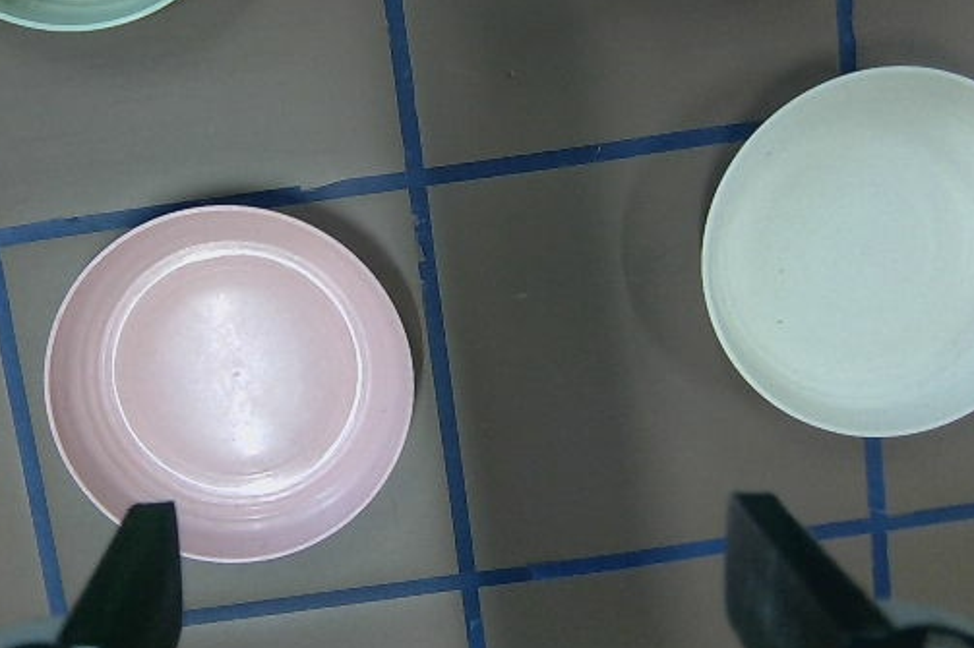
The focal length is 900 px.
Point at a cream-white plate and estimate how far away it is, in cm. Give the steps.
Pixel: (847, 236)
Edges: (846, 76), (846, 432)
Span in pixels = 432 - 76 = 356 px
Real span: about 19.8 cm
Depth = focal length * real span / span in pixels = 900 * 19.8 / 356 = 50.1 cm
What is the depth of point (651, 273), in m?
0.510
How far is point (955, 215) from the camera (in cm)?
49.8
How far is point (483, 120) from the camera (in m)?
0.500
